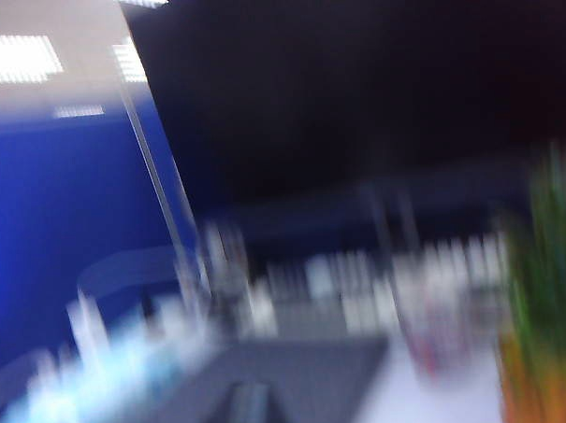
quick one: wrist camera frame, up or down for the fingers to point at the pineapple near (543,393)
Answer in a sentence.
=> Head down to aim at the pineapple near (543,393).
The pineapple near (543,393): how far in front of the fingers, along the direction the hand points, in m? Tell me briefly.
=> Looks like 0.121 m.
Tell me the sideways offset of the pineapple near (543,393) relative to the end effector. Use m. Answer in a sentence.
=> It comes to 0.172 m right.
